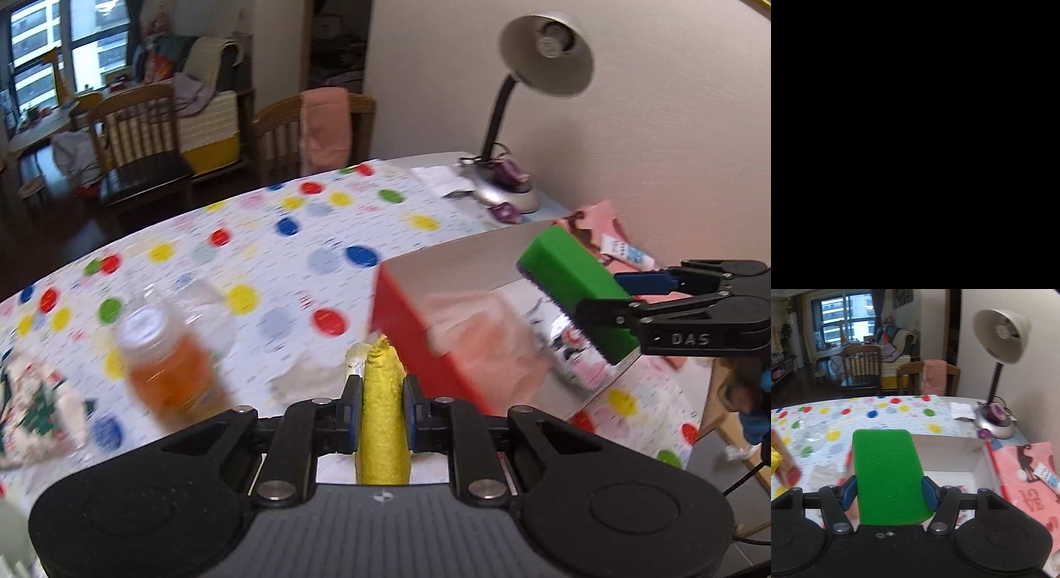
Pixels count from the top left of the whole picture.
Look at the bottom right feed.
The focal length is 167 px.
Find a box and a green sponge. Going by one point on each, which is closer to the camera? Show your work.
Box: at (950, 453), depth: about 34.9 cm
Green sponge: at (890, 475), depth: about 14.2 cm
Comparison: 14.2 < 34.9
Closer: green sponge
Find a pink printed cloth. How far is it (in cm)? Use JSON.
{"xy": [1028, 489], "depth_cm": 31.0}
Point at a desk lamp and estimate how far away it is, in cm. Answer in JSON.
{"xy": [1003, 338], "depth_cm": 26.5}
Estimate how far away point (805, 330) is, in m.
3.484
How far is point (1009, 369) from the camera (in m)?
0.553
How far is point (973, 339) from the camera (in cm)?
76.6
